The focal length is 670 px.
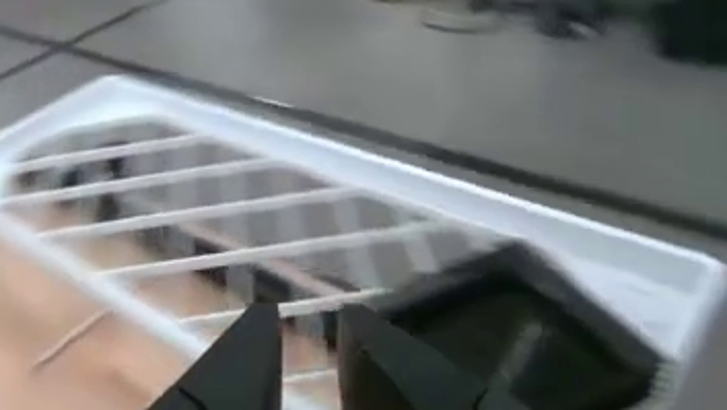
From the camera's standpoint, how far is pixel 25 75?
277.9 cm

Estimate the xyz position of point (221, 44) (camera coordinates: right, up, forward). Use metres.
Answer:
(-0.630, 0.709, 2.912)

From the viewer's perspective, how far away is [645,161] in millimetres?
2071

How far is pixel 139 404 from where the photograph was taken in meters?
0.395

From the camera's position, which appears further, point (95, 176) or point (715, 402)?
point (715, 402)

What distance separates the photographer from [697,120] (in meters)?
2.242

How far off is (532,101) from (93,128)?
7.025 ft

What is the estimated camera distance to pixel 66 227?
0.301m

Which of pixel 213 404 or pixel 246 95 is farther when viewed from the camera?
pixel 246 95

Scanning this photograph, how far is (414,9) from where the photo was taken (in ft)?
10.132

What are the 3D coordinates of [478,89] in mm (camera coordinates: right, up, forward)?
(389, 402, 2460)

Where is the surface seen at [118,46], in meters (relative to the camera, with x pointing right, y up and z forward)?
(-1.127, 0.734, 2.960)

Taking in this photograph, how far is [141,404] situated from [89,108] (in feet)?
0.610

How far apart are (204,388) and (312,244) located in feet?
0.725

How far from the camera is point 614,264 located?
27.1cm

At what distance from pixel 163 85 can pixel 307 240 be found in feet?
8.226

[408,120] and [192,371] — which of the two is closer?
[192,371]

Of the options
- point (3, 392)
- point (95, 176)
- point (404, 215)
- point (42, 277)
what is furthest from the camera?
point (42, 277)

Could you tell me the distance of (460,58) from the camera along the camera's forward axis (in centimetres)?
266.3

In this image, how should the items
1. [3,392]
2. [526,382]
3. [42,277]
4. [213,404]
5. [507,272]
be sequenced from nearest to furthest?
[213,404] < [526,382] < [507,272] < [3,392] < [42,277]

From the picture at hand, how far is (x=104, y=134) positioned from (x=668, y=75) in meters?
2.442

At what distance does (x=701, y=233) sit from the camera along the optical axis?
1.818 metres

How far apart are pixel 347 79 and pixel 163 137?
225.2 centimetres
